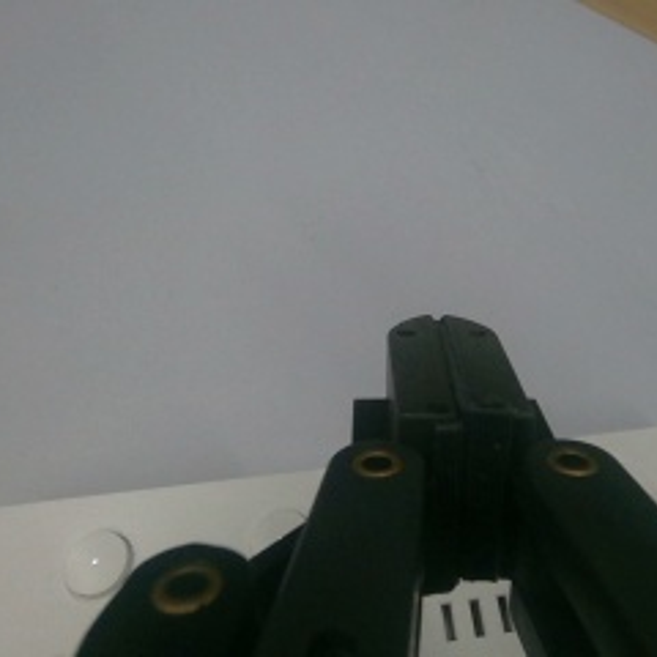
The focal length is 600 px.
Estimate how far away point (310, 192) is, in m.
0.239
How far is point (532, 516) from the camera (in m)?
0.068
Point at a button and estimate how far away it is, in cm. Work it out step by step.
Position in the image: (99, 554)
Edges: (98, 532), (98, 595)
Size in the image = 595 − 532 = 63 px
Real size ≈ 1.4 cm
Depth = focal length × real size ÷ size in the image = 600 × 1.4 ÷ 63 = 13.3 cm
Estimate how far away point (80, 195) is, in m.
0.238
